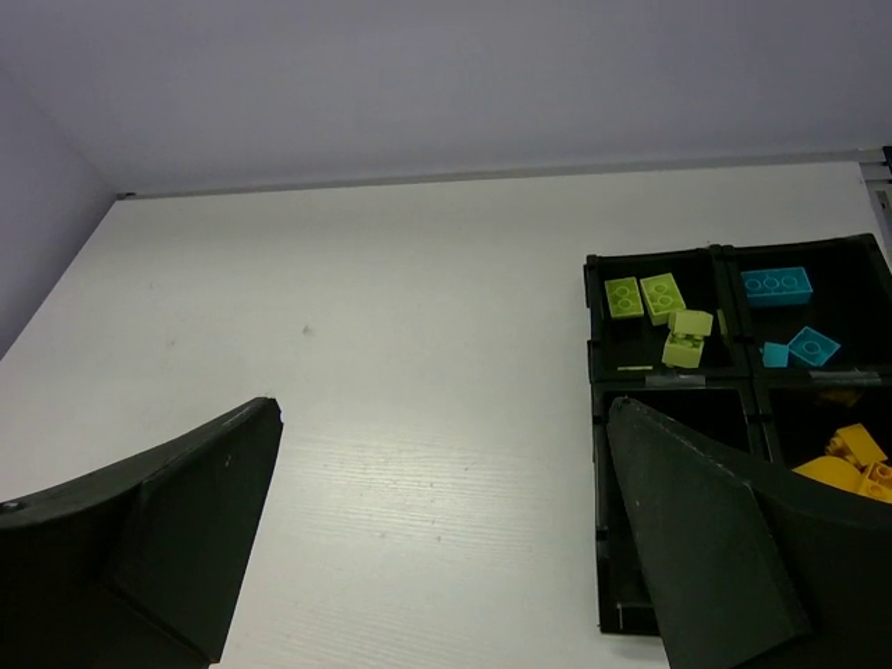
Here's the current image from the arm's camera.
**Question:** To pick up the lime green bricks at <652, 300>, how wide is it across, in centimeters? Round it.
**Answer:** 4 centimeters

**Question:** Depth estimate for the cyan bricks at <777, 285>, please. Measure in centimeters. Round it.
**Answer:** 52 centimeters

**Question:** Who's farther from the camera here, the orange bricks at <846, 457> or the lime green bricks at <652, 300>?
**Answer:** the lime green bricks

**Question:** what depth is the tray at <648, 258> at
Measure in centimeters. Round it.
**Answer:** 55 centimeters

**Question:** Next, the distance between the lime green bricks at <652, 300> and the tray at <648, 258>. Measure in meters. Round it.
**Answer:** 0.04 meters

